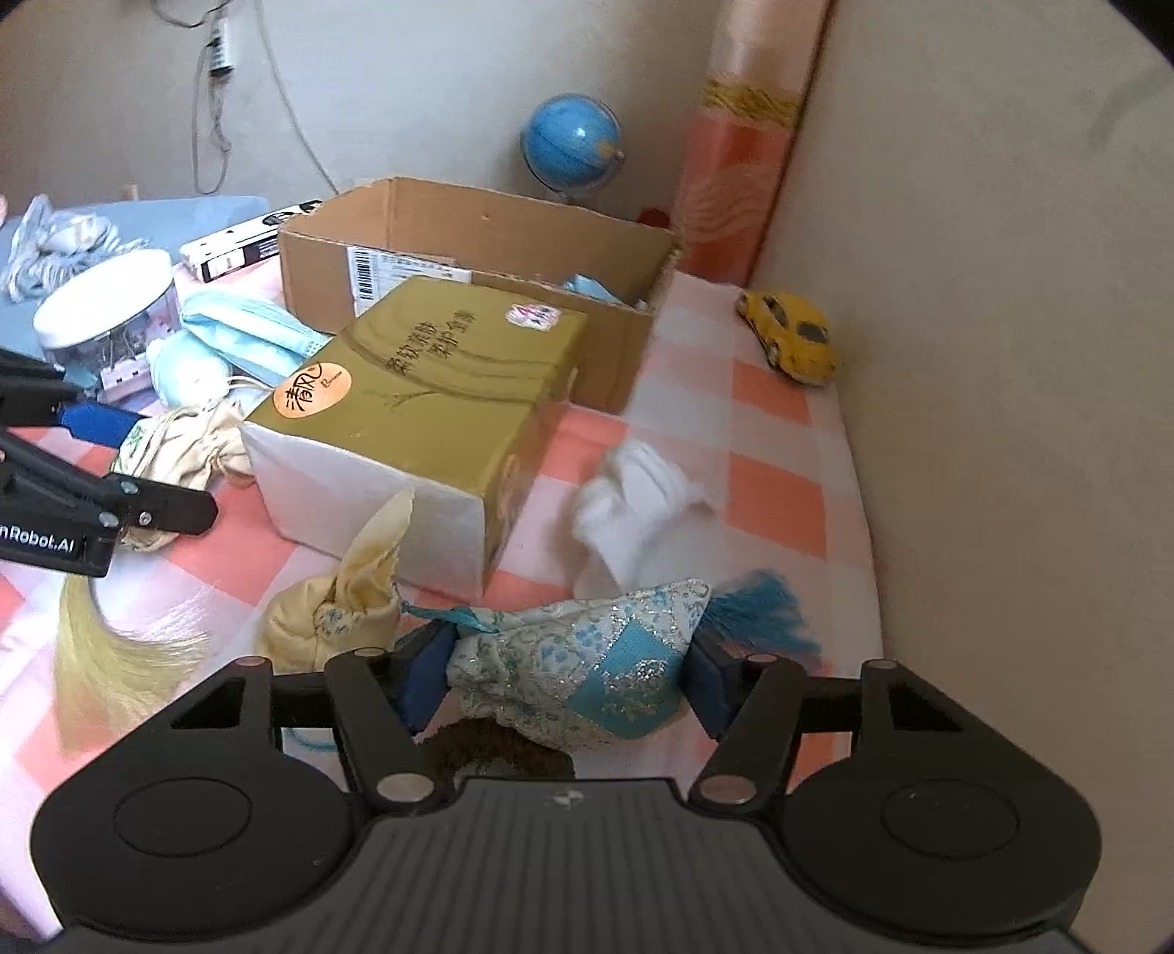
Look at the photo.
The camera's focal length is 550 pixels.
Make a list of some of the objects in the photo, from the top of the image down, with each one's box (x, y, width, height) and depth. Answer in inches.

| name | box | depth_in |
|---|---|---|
| blue globe | [521, 94, 103, 102] | 35.1 |
| cardboard box | [279, 178, 400, 235] | 14.2 |
| cardboard box | [241, 277, 345, 323] | 7.3 |
| blue face mask | [181, 289, 148, 98] | 9.2 |
| yellow toy car | [736, 291, 100, 94] | 13.7 |

